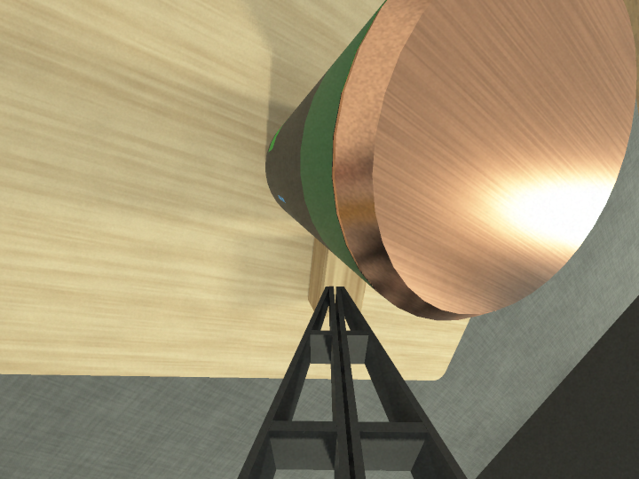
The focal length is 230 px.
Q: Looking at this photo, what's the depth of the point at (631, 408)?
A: It's 344 mm away.
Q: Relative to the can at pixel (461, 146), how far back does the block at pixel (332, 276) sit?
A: About 109 mm.
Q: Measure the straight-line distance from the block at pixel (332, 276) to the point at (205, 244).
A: About 80 mm.
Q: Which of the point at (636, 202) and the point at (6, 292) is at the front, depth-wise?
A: The nearer one is the point at (6, 292).
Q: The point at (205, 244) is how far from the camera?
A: I'd say 143 mm.
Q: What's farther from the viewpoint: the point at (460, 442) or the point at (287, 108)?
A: I think the point at (460, 442).
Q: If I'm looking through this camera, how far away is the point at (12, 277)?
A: I'd estimate 120 mm.
